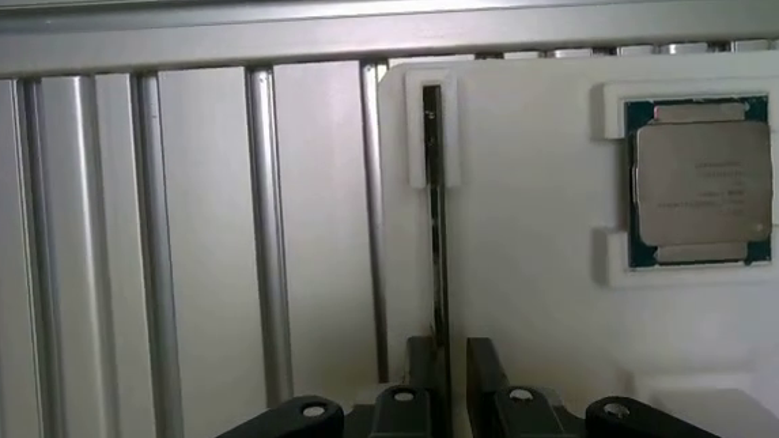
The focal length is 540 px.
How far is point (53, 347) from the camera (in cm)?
18.6
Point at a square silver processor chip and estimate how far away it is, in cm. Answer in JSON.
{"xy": [703, 173], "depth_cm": 16.2}
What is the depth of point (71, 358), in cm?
18.6
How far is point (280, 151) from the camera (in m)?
0.18
